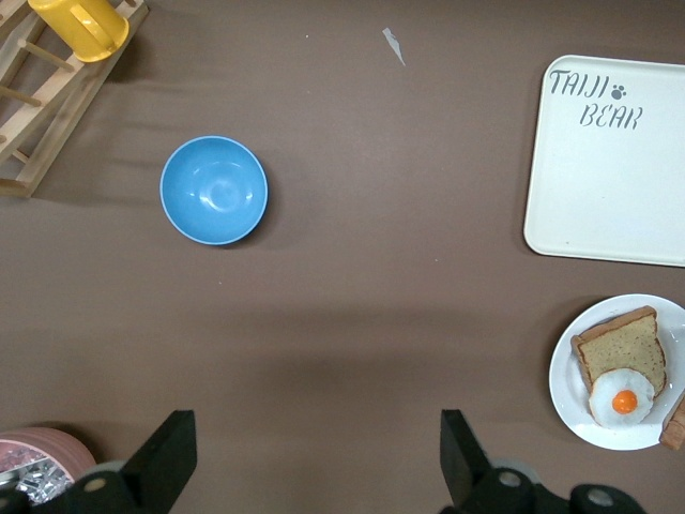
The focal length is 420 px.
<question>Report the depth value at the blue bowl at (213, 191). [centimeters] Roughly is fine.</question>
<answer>56</answer>
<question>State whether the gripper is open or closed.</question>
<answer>The gripper is open, with a wide gap between its two black fingers.</answer>
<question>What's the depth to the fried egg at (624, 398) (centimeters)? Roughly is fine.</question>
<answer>56</answer>
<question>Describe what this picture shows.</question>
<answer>Seen from above, a brown tabletop holds a blue bowl, a white tray with lettering, a plate of bread and a fried egg, a wooden rack with a yellow mug, and a pink container, with two black gripper fingers at the bottom edge.</answer>
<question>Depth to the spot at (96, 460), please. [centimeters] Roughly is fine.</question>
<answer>61</answer>
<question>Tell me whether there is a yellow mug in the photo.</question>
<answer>Yes, at the top left.</answer>
